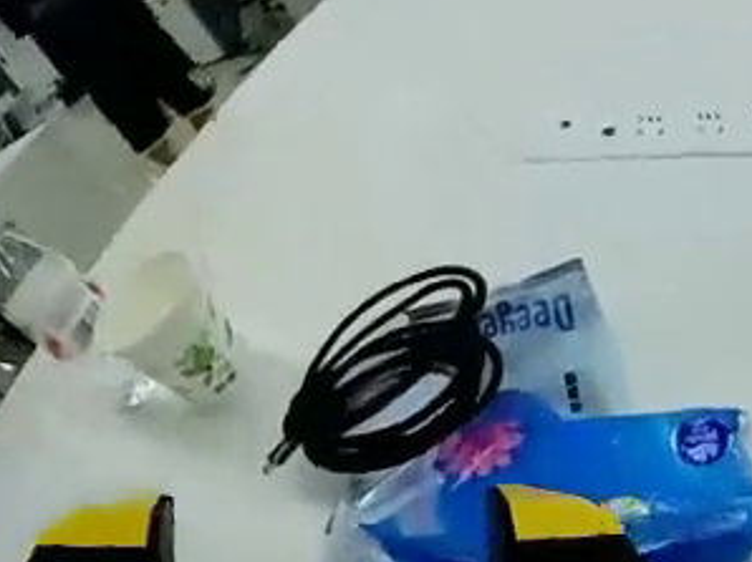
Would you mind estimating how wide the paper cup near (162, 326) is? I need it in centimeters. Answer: I'd estimate 5.5 centimeters.
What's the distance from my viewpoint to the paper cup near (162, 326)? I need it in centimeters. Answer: Close to 26.5 centimeters.
